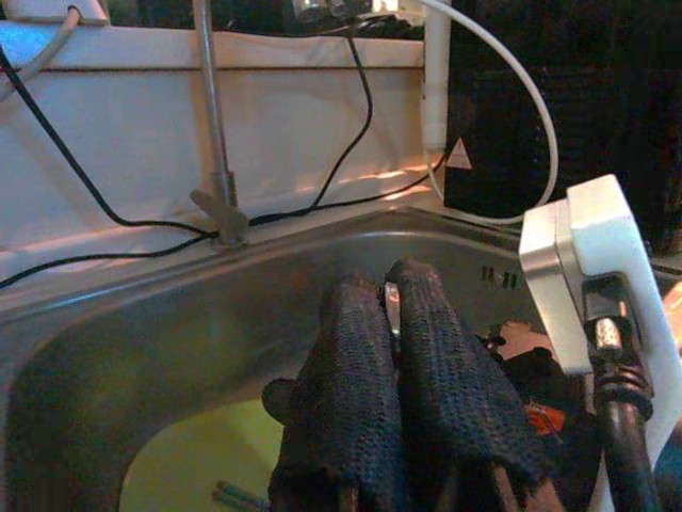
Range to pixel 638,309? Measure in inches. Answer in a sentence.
The camera sees pixel 638,309 at a depth of 3.9 inches.

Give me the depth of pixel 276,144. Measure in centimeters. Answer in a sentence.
The range from the camera to pixel 276,144 is 56.0 centimeters.

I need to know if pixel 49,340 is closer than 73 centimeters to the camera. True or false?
true

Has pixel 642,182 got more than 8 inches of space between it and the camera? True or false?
true

